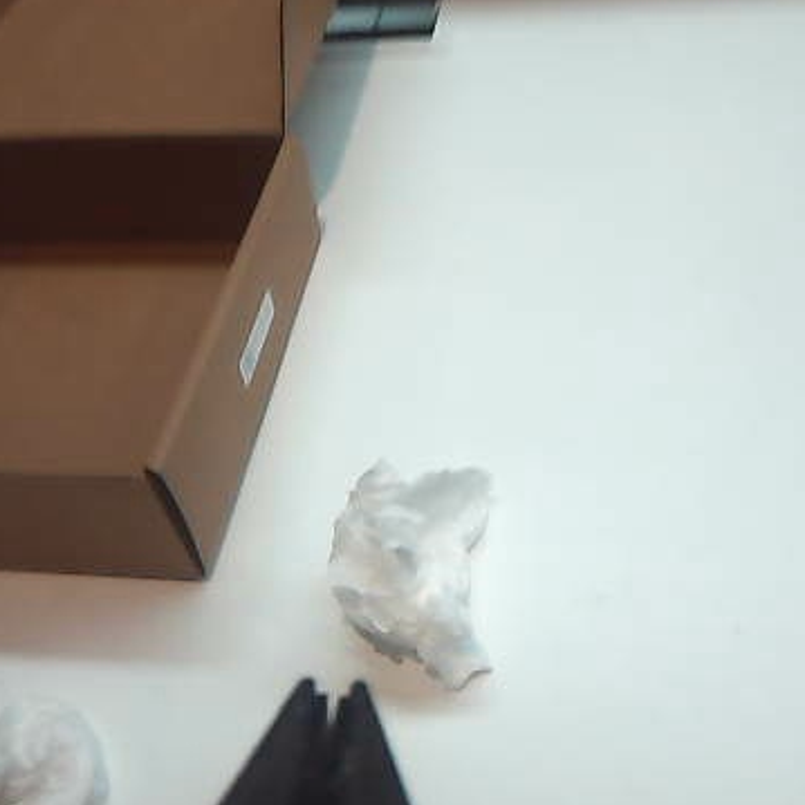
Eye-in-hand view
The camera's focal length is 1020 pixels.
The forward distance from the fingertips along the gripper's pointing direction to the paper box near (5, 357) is 30.6 cm.
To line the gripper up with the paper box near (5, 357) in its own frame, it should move 18.2 cm left and 16.2 cm down.
